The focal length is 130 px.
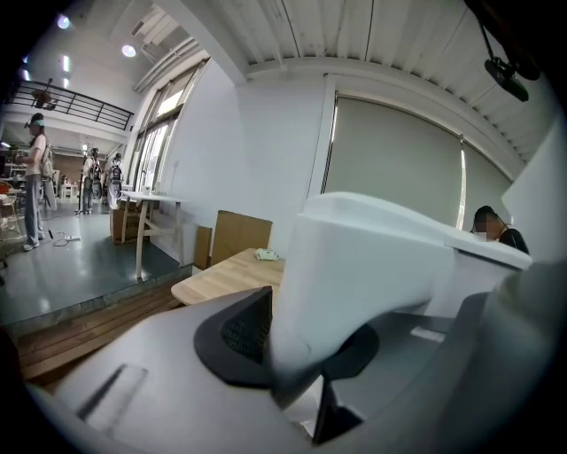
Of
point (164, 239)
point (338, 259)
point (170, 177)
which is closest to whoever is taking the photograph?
point (338, 259)

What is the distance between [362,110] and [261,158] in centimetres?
125.5

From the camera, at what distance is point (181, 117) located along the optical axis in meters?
1.580

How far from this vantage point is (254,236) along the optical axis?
1.255 meters

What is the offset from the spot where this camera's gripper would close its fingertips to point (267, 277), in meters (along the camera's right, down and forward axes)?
(-0.104, 0.245, 0.625)

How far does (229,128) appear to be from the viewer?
130.6 cm

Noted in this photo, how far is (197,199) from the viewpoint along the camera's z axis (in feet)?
4.804

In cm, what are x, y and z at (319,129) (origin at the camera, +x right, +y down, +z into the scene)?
(32.7, -88.6, 105.6)

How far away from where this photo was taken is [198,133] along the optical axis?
1454 mm

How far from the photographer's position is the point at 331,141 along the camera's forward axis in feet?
3.906

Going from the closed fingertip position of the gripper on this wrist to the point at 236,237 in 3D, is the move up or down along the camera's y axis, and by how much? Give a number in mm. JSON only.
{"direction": "down", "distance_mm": 68}

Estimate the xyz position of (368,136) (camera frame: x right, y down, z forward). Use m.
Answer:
(0.865, -0.906, 1.093)

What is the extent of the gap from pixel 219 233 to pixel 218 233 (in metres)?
0.012

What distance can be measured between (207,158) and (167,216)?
36.73 inches

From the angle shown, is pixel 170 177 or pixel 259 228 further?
pixel 170 177

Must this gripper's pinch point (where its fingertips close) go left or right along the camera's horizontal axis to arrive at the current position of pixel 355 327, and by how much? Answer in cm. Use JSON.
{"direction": "right", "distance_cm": 2.7}

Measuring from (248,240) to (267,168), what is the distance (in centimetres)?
71.4

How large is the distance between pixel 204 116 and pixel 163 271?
208.0cm

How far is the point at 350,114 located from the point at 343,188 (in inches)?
33.98

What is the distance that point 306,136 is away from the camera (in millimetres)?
1094

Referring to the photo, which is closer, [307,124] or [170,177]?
[307,124]

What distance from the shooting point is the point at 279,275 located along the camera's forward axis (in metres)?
0.789

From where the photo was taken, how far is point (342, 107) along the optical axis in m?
1.130

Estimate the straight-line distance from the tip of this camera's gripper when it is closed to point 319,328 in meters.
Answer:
0.057

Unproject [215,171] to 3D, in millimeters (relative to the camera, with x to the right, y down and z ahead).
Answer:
(-778, -612, 1373)

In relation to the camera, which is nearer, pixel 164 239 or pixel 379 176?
pixel 379 176

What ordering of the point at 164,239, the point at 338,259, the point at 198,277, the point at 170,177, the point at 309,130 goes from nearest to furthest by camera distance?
the point at 338,259
the point at 198,277
the point at 309,130
the point at 164,239
the point at 170,177
